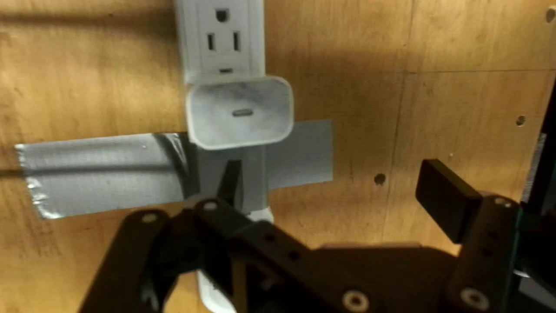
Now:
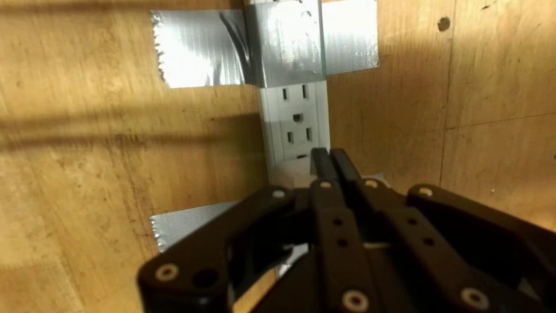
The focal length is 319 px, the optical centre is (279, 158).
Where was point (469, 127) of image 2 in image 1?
[431, 74]
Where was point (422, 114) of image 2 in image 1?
[380, 50]
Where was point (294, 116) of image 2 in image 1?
[218, 13]
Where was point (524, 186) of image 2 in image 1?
[484, 153]
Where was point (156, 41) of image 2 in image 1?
out of view
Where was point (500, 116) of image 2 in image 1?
[465, 65]
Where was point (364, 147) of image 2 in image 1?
[311, 82]
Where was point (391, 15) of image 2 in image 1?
out of view
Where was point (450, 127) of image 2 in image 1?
[410, 71]
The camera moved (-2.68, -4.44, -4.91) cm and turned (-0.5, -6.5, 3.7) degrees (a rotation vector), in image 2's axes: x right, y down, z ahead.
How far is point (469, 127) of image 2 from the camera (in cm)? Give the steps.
Match in image 1: (431, 74)
Lens distortion: small
Without the rotation = (431, 74) rotated by (0.5, 6.5, -3.7) degrees = (472, 54)
Disparity in y = 54 − 127 = -73 px
Pixels from centre = 54 − 158 = -104 px
Depth = (focal length × move down − pixels from centre × move ahead) ÷ disparity = (319 × (-4.44) − (-104) × (-4.91)) ÷ (-73) = (-1416.36 − 510.64) ÷ (-73) = -1927 ÷ (-73) = 26.4 cm
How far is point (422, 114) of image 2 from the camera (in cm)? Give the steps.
Match in image 1: (380, 50)
Lens distortion: small
Without the rotation = (380, 50) rotated by (0.5, 6.5, -3.7) degrees = (414, 34)
Disparity in y = 34 − 114 = -80 px
Pixels from centre = 34 − 158 = -124 px
Depth = (focal length × move down − pixels from centre × move ahead) ÷ disparity = (319 × (-4.44) − (-124) × (-4.91)) ÷ (-80) = (-1416.36 − 608.84) ÷ (-80) = -2025.2 ÷ (-80) = 25.3 cm
